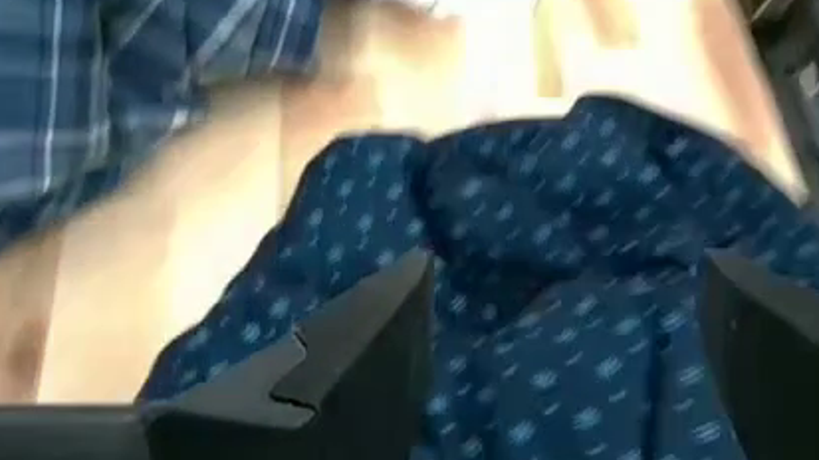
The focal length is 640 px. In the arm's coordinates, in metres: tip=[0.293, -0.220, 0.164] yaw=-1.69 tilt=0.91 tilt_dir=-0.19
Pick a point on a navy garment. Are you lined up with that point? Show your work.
Navy garment: pixel (556, 268)
Going straight down, the gripper lands at: (516, 399)
Gap right in the image ≈ 0.017 m
Gap up in the image ≈ 0.050 m
Image right, in the arm's axes = (cos(yaw), sin(yaw)) = (cos(-1.69), sin(-1.69)) = (-0.119, -0.993)
Image up, in the arm's axes = (-sin(yaw), cos(yaw)) = (0.993, -0.119)
Move = gap right · image right + gap up · image up = 0.017 · (-0.119, -0.993) + 0.050 · (0.993, -0.119) = (0.048, -0.023) m
Goal = tip + move = (0.293, -0.220) + (0.048, -0.023) = (0.341, -0.243) m
Distance to move = √(0.048² + (-0.023)²) = 0.053 m
Lined up (within 0.02 m)? 0.053 ≥ 0.02, so no
